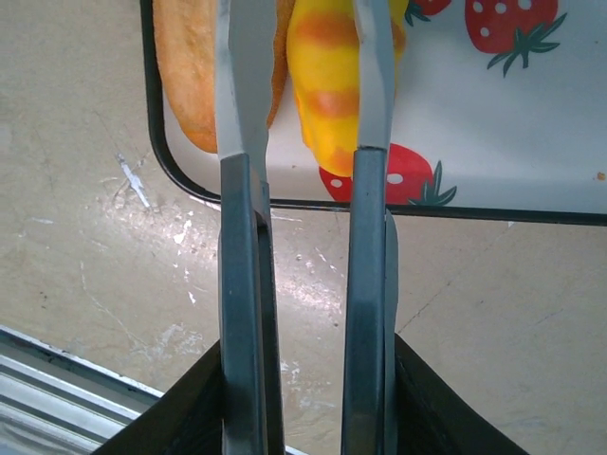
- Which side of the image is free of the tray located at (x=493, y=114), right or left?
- Left
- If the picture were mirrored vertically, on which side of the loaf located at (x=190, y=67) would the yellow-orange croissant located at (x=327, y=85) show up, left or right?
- Right
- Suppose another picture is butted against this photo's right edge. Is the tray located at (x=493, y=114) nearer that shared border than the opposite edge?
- Yes
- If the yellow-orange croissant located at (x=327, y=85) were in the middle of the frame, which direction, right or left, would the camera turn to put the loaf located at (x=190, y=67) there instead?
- Left
